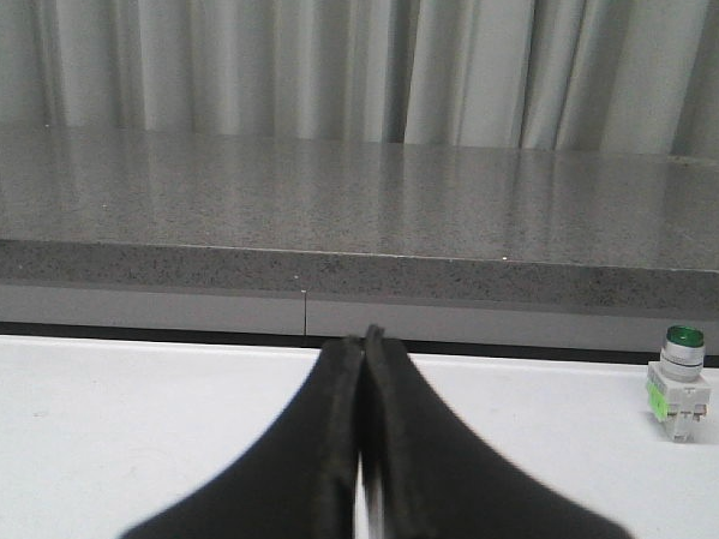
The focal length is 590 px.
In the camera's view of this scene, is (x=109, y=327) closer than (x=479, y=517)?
No

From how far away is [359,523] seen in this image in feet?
1.019

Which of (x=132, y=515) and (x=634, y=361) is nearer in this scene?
(x=132, y=515)

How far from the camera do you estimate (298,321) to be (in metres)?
0.560

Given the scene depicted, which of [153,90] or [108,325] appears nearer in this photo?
[108,325]

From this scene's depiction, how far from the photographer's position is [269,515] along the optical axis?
0.063 meters

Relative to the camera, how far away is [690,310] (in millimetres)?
525

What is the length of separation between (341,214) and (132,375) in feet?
0.864

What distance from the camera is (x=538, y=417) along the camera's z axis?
470 mm

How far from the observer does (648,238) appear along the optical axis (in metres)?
0.589

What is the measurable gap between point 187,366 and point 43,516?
175 millimetres

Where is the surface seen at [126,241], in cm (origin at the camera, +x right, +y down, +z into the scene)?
(-20.7, -2.5, 52.6)

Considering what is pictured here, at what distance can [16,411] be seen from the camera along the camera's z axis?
1.482ft

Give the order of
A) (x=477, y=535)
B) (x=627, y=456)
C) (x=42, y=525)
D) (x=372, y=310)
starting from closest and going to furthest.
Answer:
(x=477, y=535), (x=42, y=525), (x=627, y=456), (x=372, y=310)

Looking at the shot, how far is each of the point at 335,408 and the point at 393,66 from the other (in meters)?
1.063

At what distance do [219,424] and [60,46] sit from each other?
89.6 cm

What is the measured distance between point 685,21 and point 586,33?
0.604 feet

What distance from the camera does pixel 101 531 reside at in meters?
0.351

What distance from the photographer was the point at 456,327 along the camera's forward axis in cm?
55.8

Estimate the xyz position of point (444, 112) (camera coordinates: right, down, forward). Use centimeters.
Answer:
(16.4, -30.2, 111.9)

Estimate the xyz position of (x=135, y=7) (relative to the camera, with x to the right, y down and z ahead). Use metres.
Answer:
(-0.400, -0.466, 1.037)

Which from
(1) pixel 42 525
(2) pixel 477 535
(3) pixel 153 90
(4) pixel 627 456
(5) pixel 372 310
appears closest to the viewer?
(2) pixel 477 535

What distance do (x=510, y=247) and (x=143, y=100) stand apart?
839mm
